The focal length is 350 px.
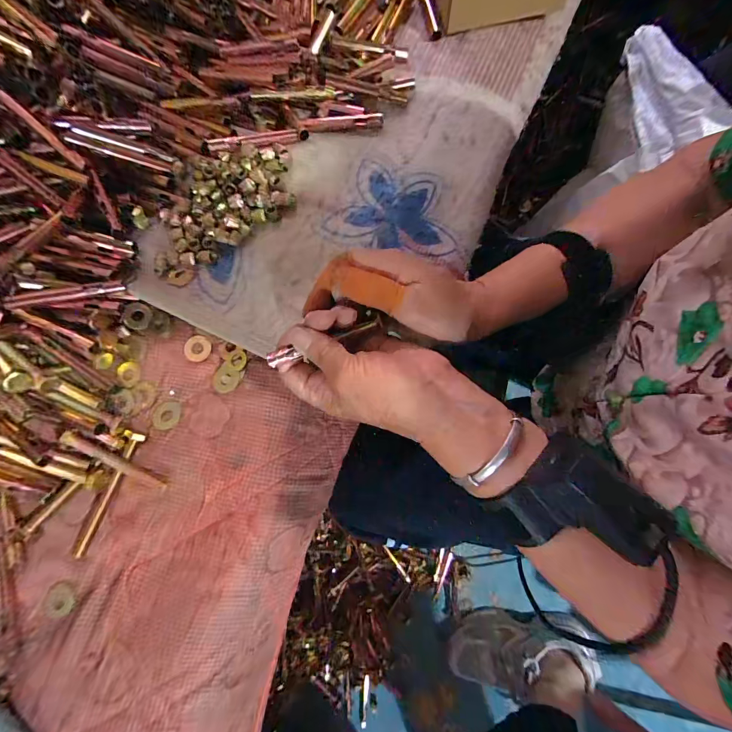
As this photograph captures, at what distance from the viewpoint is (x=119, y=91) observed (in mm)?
346

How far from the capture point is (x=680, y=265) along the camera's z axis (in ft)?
0.75

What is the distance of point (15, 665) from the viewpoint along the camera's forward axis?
264 mm

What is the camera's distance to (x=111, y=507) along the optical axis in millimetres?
287

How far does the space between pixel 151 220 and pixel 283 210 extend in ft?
0.42

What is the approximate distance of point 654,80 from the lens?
0.42 m

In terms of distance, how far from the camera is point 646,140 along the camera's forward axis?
0.43 metres

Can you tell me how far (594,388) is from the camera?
1.011ft

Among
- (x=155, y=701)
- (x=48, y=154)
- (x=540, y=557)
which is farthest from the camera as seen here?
(x=48, y=154)

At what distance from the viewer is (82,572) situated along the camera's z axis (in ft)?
0.92

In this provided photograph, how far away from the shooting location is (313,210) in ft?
1.09

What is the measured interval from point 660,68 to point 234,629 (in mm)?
726

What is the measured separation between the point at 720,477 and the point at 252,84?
18.73 inches

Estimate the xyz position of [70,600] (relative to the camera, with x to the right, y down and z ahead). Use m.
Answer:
(-0.232, 0.184, 0.276)

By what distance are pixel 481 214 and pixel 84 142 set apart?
1.219ft

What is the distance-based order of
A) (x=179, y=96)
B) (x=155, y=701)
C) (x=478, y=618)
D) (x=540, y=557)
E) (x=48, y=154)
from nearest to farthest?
1. (x=540, y=557)
2. (x=155, y=701)
3. (x=48, y=154)
4. (x=179, y=96)
5. (x=478, y=618)

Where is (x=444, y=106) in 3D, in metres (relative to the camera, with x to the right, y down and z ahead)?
(0.079, -0.259, 0.352)

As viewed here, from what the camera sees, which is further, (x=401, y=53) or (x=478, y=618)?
(x=478, y=618)

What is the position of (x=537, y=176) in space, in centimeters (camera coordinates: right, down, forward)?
(36.8, -40.6, 75.6)

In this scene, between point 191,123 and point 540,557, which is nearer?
point 540,557

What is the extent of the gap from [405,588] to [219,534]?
52.5cm

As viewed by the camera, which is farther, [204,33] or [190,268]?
[204,33]

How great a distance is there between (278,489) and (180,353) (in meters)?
0.15
